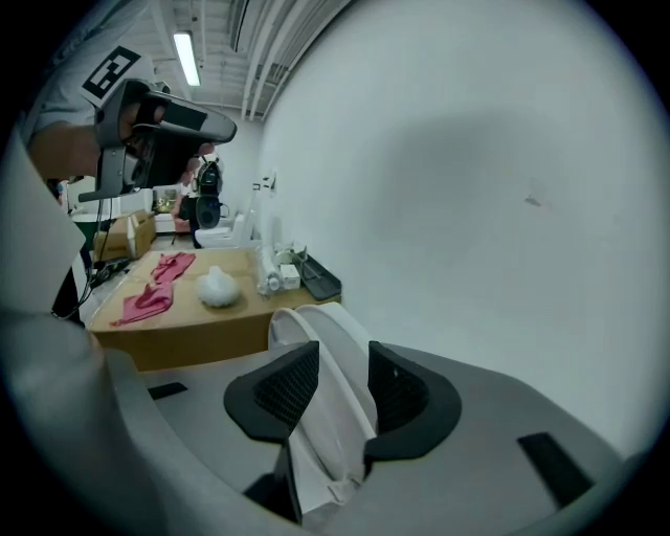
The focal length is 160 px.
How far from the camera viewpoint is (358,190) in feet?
1.46

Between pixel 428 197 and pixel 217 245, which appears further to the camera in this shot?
pixel 217 245

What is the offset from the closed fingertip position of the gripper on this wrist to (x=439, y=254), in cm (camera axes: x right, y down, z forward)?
(19.5, -7.6, 16.4)

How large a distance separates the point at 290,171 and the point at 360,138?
73.0cm

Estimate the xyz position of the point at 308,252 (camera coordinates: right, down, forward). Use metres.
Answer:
(-0.150, -0.068, 0.741)

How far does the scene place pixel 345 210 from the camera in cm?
49.8

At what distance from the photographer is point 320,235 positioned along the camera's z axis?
2.089 feet

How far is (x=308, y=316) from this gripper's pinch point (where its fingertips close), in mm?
126

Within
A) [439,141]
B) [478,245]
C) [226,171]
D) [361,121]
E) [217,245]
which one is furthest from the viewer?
[226,171]

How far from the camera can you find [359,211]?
17.58 inches

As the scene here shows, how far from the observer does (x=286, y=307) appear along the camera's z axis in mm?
441

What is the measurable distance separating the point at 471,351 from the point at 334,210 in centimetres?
55.2

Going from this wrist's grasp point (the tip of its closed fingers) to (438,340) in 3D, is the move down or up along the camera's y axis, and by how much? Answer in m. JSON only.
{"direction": "down", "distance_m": 0.094}

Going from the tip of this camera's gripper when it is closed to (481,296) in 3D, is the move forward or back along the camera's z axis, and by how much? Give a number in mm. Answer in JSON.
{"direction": "forward", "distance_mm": 103}

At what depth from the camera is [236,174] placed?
2.41m

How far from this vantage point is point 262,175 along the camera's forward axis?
193.3 centimetres

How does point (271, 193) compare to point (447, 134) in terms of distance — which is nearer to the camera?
point (447, 134)

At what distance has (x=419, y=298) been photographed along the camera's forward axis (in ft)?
1.00

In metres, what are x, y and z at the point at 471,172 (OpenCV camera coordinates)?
(0.232, -0.167, 0.205)

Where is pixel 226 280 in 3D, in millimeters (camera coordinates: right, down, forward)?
(-325, 37, 398)

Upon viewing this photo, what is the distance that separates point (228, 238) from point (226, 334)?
1691mm

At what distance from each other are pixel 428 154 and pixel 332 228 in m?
0.38

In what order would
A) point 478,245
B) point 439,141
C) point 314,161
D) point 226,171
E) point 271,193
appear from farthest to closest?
point 226,171, point 271,193, point 314,161, point 439,141, point 478,245

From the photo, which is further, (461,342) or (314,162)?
(314,162)

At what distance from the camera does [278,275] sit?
0.52 m

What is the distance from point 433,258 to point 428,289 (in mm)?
63

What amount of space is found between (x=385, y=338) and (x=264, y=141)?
3.33 metres
